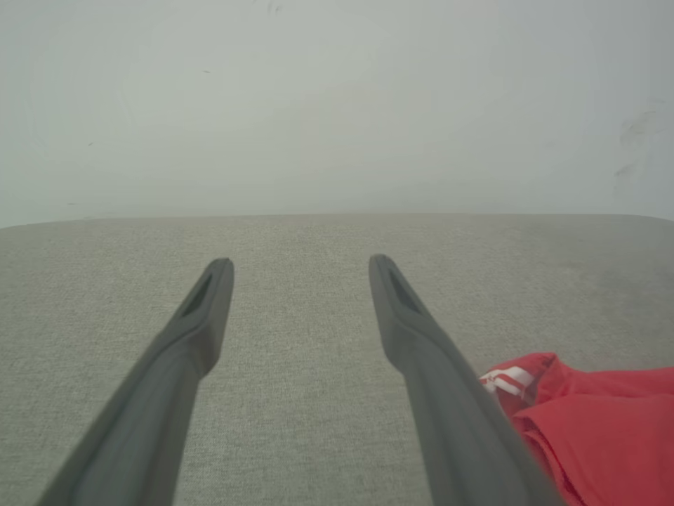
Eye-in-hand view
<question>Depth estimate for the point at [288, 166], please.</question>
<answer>62.5cm.</answer>
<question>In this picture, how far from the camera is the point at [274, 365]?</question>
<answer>24.3cm.</answer>
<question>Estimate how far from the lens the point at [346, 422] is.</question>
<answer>21.5cm.</answer>
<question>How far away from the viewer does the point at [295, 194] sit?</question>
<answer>65.5cm.</answer>
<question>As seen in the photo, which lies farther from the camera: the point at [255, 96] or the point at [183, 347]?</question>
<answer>The point at [255, 96].</answer>
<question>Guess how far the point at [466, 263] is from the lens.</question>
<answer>37.7cm.</answer>
